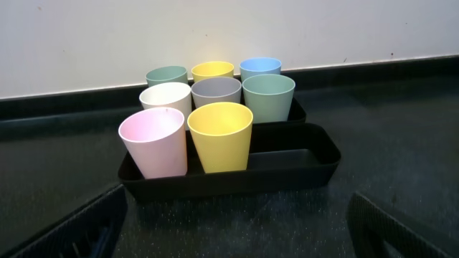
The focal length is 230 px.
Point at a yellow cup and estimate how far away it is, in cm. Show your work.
Position in the image: (220, 136)
Edge pixels: (193, 139), (251, 134)
Size in pixels = √((251 − 193)² + (139 − 134)²) = 58 px
Physical size ≈ 6.6 cm
Distance from the camera = focal length × physical size / size in pixels = 230 × 6.6 / 58 = 26.2 cm
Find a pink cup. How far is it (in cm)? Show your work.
Position in the image: (154, 144)
Edge pixels: (125, 146), (185, 140)
Size in pixels = √((185 − 125)² + (146 − 140)²) = 60 px
Physical size ≈ 6.7 cm
Distance from the camera = focal length × physical size / size in pixels = 230 × 6.7 / 60 = 25.7 cm
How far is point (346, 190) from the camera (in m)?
0.275
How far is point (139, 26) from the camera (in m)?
0.423
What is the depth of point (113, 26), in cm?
42.2
